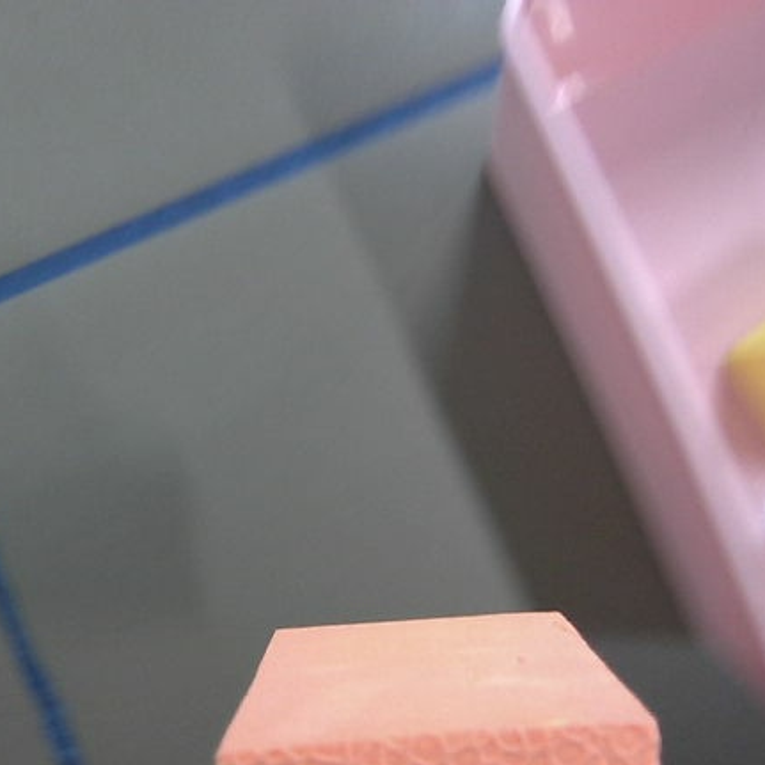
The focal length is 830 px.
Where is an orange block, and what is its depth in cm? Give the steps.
Location: (481, 732)
Endpoints: (228, 732), (657, 732)
Size in pixels = 657 − 228 = 429 px
Actual size ≈ 6.0 cm
Distance = focal length × actual size / size in pixels = 830 × 6.0 / 429 = 11.6 cm
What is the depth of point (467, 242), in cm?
33.4
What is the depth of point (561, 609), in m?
0.334
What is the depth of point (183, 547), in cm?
33.1
